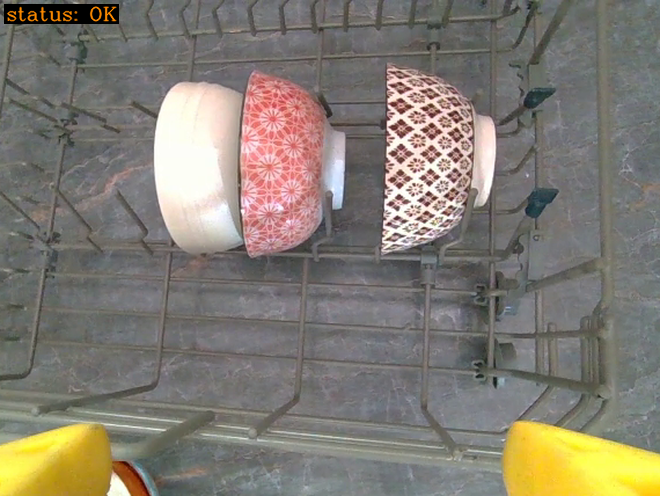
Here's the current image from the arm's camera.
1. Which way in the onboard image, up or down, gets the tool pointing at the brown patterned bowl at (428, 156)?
Up.
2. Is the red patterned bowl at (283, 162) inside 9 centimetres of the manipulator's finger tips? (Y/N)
N.
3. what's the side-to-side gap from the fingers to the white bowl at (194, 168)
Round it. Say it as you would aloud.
Left six centimetres.
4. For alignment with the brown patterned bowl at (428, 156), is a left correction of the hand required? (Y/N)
N.
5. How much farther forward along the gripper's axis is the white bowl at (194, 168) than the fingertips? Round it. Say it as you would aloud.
Nineteen centimetres.
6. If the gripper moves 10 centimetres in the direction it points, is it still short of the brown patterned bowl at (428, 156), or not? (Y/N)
Y.
